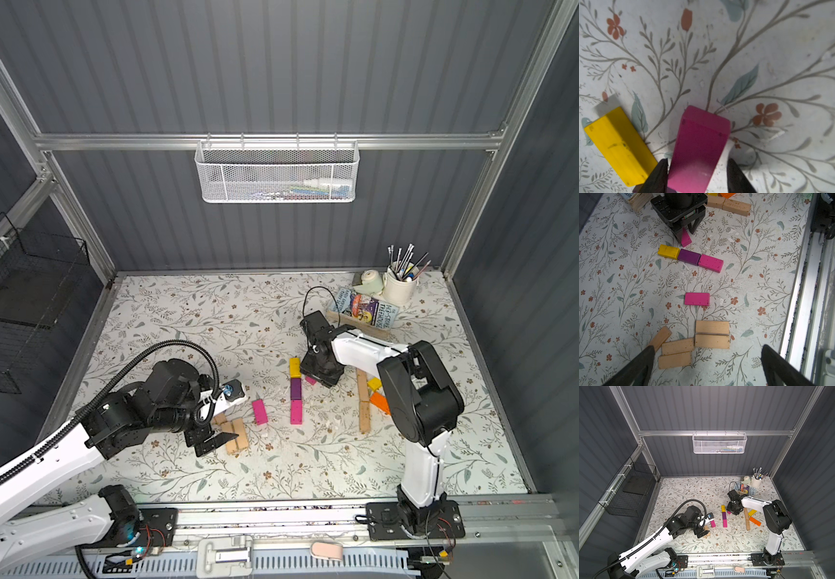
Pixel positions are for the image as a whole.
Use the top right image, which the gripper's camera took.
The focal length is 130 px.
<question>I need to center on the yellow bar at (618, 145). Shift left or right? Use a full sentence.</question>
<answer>The side of the gripper that the yellow bar at (618, 145) is on is the left.</answer>
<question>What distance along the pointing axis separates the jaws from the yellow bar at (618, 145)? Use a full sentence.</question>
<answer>The gripper's remaining advance to be level with the yellow bar at (618, 145) is 0.6 centimeters.</answer>
